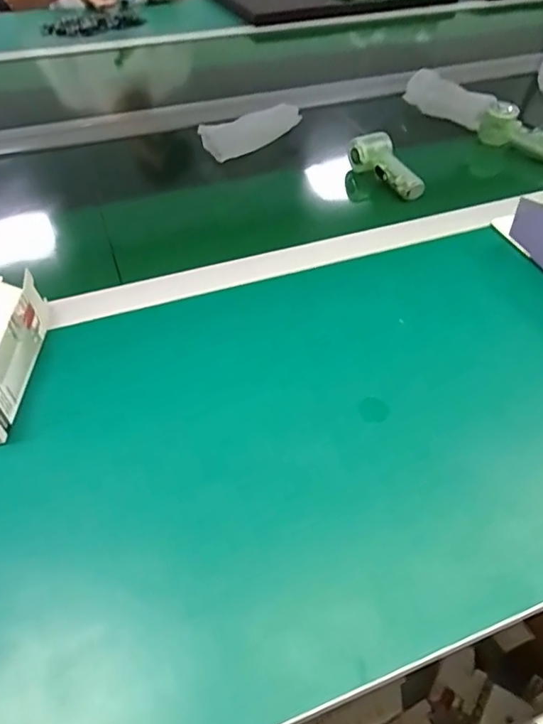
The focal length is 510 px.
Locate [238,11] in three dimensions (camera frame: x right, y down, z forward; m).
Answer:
(-0.093, -0.998, 1.433)

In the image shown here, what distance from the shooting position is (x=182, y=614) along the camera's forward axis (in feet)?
1.730

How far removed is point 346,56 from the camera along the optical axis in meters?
1.333

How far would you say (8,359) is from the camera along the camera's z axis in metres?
0.391

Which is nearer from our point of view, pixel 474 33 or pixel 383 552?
pixel 383 552

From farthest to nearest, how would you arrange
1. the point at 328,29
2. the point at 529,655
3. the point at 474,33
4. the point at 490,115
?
the point at 474,33 > the point at 328,29 > the point at 490,115 > the point at 529,655

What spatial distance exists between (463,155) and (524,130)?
0.278 ft

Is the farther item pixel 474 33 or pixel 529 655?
pixel 474 33

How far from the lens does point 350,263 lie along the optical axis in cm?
53.2

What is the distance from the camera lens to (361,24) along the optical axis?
4.011 feet

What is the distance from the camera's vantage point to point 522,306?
19.18 inches

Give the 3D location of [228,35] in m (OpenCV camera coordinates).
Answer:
(-0.094, -0.717, 1.106)

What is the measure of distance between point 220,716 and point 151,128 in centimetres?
78.9

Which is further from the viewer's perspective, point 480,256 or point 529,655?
point 529,655

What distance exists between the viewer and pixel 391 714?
1.925 ft

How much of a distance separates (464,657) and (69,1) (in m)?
1.669

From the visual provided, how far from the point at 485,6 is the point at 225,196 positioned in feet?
3.371

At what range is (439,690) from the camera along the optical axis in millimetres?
613

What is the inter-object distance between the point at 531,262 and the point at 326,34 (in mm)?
989

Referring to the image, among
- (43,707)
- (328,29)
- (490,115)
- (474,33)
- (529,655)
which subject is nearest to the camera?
(43,707)

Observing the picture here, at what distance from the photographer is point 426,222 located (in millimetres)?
595

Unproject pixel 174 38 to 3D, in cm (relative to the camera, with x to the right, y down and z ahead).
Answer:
(-20.6, -69.0, 107.5)

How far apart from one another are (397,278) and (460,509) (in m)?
0.238
